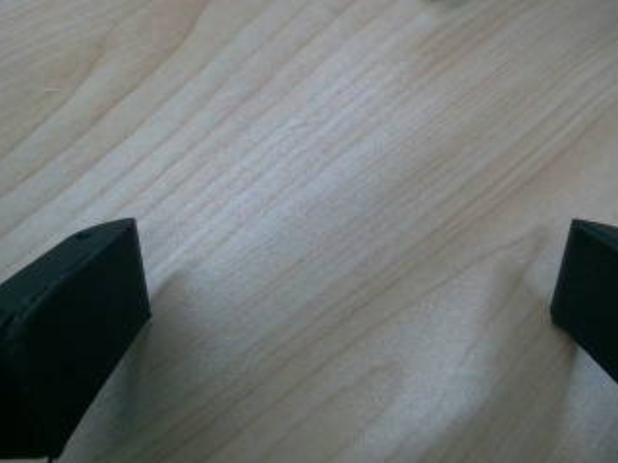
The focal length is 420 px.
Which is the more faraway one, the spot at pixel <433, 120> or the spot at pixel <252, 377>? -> The spot at pixel <433, 120> is further away.
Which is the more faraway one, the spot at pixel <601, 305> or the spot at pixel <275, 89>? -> The spot at pixel <275, 89> is further away.
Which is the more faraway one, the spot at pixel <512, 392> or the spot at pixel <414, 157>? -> The spot at pixel <414, 157> is further away.
